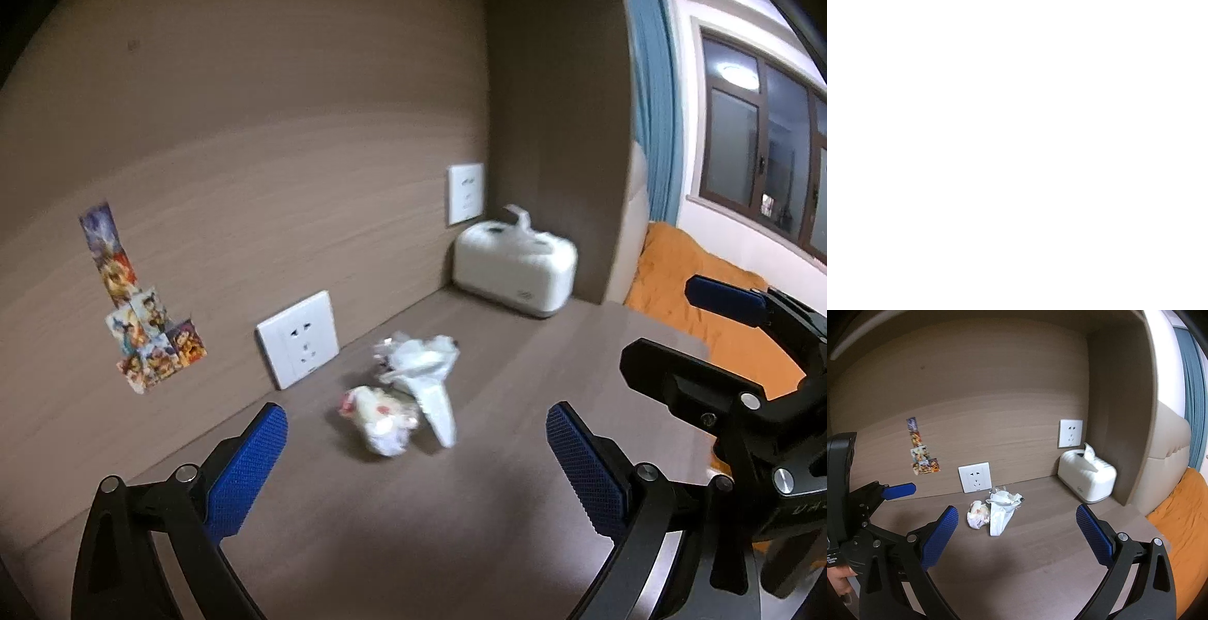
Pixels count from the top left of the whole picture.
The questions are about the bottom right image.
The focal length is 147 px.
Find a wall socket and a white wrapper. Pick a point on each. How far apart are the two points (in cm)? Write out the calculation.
Wall socket: at (975, 477), depth ~ 39.9 cm
White wrapper: at (1002, 512), depth ~ 29.6 cm
Offset in the image plane ~ 10.9 cm
Depth offset = 39.9 - 29.6 = 10.3 cm
Distance = sqrt(offset in the image plane**2 + depth offset**2) = sqrt(10.9**2 + 10.3**2) = 15.0 cm
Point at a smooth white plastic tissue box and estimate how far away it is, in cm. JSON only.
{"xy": [1087, 478], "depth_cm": 32.8}
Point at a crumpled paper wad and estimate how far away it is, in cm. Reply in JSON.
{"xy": [977, 517], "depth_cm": 28.5}
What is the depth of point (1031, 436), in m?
0.401
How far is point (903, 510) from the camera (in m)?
0.331
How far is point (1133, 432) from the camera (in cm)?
26.4
